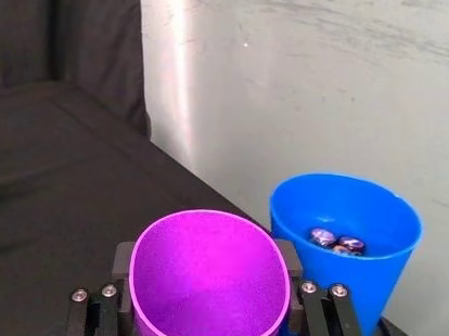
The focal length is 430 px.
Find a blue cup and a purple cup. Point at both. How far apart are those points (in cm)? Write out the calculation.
Blue cup: pixel (342, 205), depth ~ 21.5 cm
Purple cup: pixel (209, 282), depth ~ 16.9 cm
Difference in the image plane ~ 7.4 cm
Depth difference = 21.5 - 16.9 = 4.6 cm
Distance = sqrt(difference in the image plane**2 + depth difference**2) = sqrt(7.4**2 + 4.6**2) = 8.7 cm
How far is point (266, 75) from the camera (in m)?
0.781
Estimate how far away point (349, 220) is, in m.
0.213
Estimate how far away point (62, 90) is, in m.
0.799
